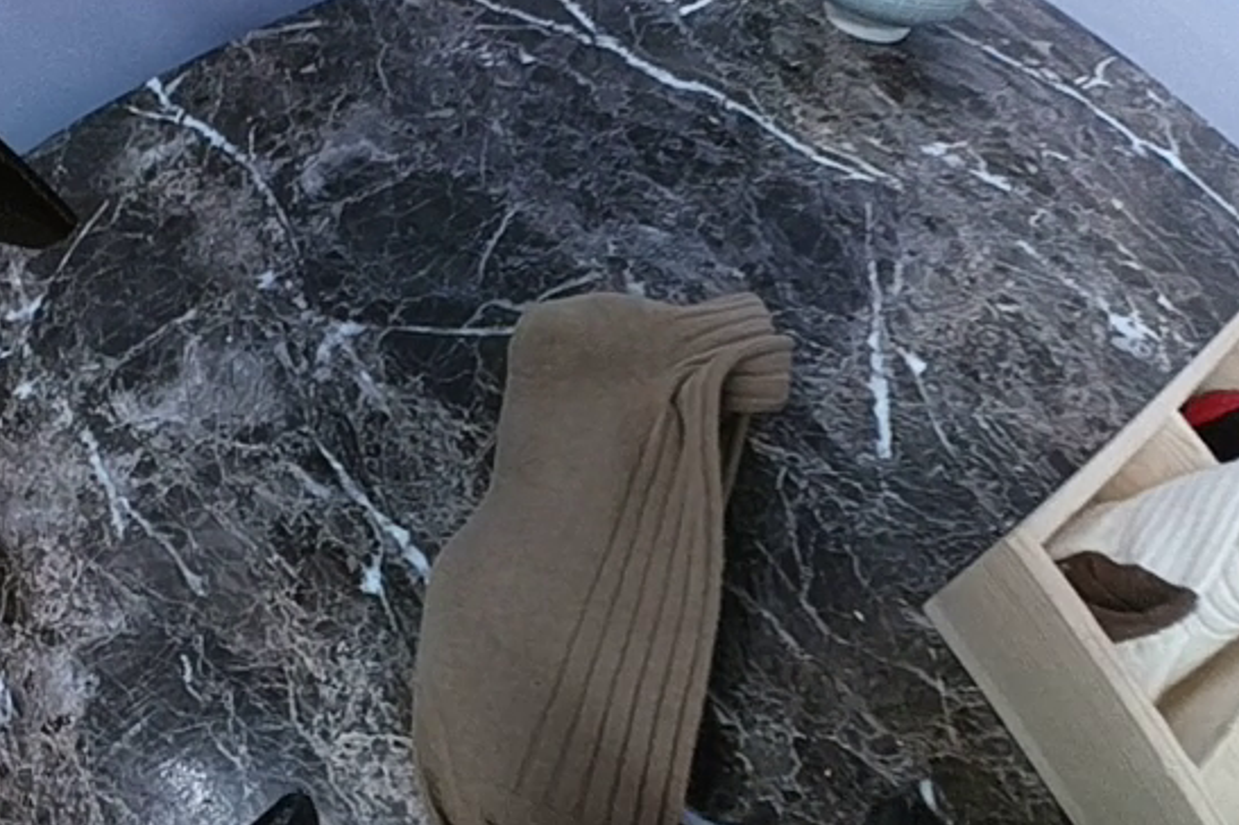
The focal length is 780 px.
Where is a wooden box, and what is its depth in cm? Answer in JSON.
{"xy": [1206, 794], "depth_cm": 13.3}
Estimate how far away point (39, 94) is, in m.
0.30
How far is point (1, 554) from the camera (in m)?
0.20
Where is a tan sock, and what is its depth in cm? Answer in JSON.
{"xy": [571, 601], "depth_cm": 18.3}
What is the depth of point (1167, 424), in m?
0.18
